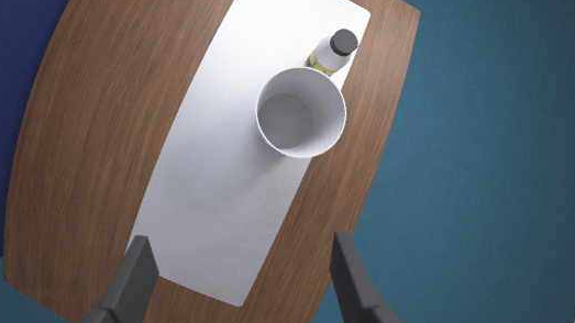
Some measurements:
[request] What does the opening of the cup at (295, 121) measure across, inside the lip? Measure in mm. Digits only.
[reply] 95
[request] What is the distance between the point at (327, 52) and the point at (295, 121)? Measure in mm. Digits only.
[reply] 125
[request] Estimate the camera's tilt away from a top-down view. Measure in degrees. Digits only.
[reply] 10
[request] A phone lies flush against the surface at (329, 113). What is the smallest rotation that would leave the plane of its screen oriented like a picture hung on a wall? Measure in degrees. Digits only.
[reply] 3
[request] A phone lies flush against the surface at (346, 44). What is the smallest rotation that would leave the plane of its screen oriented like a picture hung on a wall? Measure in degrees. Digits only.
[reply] 90
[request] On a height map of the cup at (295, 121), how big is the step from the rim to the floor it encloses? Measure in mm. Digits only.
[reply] 120
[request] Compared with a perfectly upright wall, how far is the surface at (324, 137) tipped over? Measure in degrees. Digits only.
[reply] 3
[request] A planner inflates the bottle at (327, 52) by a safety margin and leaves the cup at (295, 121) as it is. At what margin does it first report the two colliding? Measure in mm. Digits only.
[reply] 27
